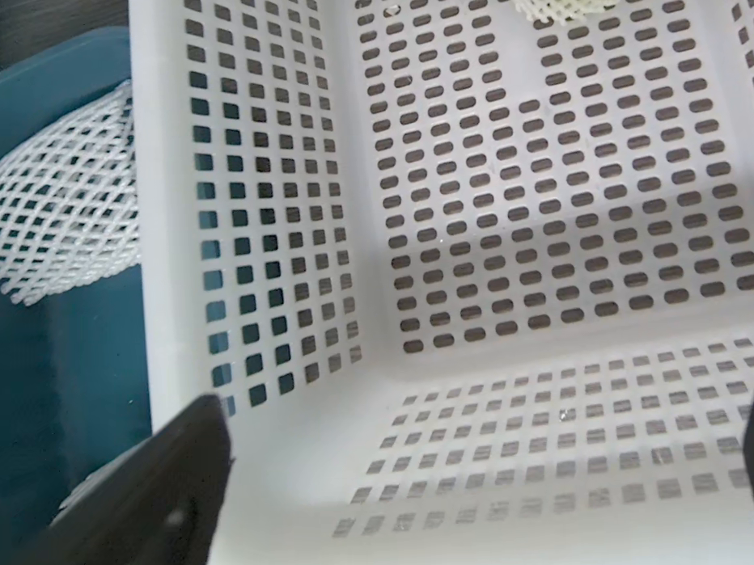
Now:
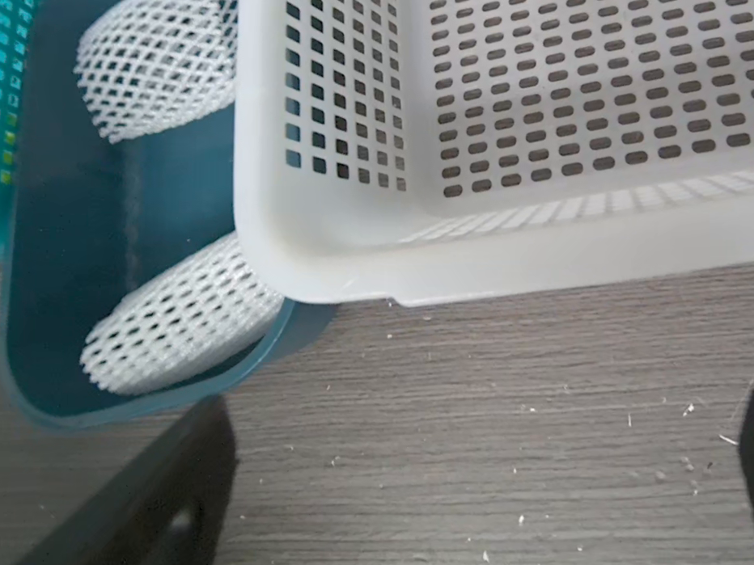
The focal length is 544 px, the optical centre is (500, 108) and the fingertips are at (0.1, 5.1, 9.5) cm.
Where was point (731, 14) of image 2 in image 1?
[701, 143]
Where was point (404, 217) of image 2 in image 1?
[363, 398]
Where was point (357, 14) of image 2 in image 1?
[286, 156]
